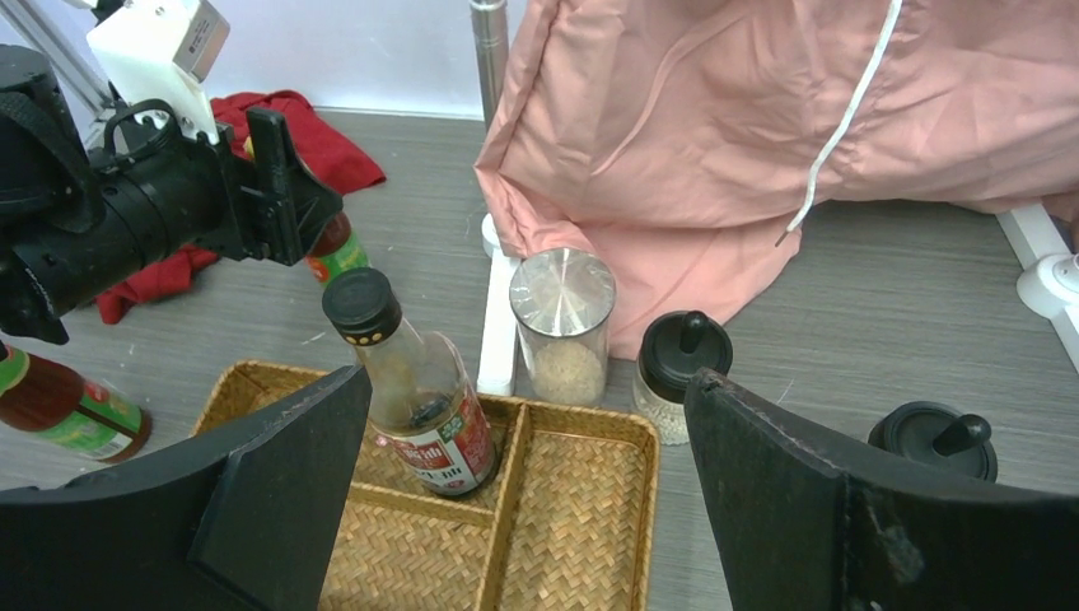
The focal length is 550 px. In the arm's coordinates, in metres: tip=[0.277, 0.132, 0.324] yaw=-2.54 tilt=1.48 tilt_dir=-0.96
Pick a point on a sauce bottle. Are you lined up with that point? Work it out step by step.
Sauce bottle: pixel (57, 406)
Spot straight below the gripper: (565, 575)
Gap right in the image ≈ -0.371 m
Gap up in the image ≈ 0.103 m
Image right, in the arm's axes = (cos(yaw), sin(yaw)) = (cos(-2.54), sin(-2.54)) = (-0.824, -0.566)
Image up, in the arm's axes = (-sin(yaw), cos(yaw)) = (0.566, -0.824)
Move = gap right × image right + gap up × image up = -0.371 × (-0.824, -0.566) + 0.103 × (0.566, -0.824) = (0.364, 0.125) m
Goal = tip + move = (0.277, 0.132) + (0.364, 0.125) = (0.641, 0.257) m
Distance to move = √(0.364² + 0.125²) = 0.385 m
Lined up (within 0.02 m)? 0.385 ≥ 0.02, so no
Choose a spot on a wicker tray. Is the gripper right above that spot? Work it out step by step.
Wicker tray: pixel (541, 544)
Spot straight below the gripper: (565, 575)
Gap right in the image ≈ -0.017 m
Gap up in the image ≈ 0.021 m
Image right, in the arm's axes = (cos(yaw), sin(yaw)) = (cos(-2.54), sin(-2.54)) = (-0.824, -0.566)
Image up, in the arm's axes = (-sin(yaw), cos(yaw)) = (0.566, -0.824)
Move = gap right × image right + gap up × image up = -0.017 × (-0.824, -0.566) + 0.021 × (0.566, -0.824) = (0.026, -0.008) m
Goal = tip + move = (0.277, 0.132) + (0.026, -0.008) = (0.303, 0.124) m
Distance to move = √(0.026² + (-0.008)²) = 0.027 m
Lined up (within 0.02 m)? 0.027 ≥ 0.02, so no
